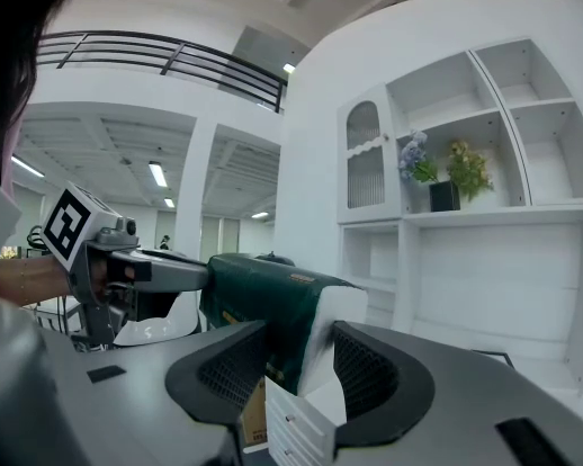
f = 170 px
What distance separates the pack at (x=258, y=285) from the camera? Use a full sentence.
The distance between the camera and the pack at (x=258, y=285) comes out to 11.8 cm.
how far away is point (x=287, y=177) from the camera in this shot
Use a full sentence.
Point (x=287, y=177) sits 174.5 cm from the camera.
Tell me how much more distant point (x=380, y=115) is than point (x=308, y=323). Use a full sentence.
Along the optical axis, point (x=380, y=115) is offset behind point (x=308, y=323) by 49.3 cm.
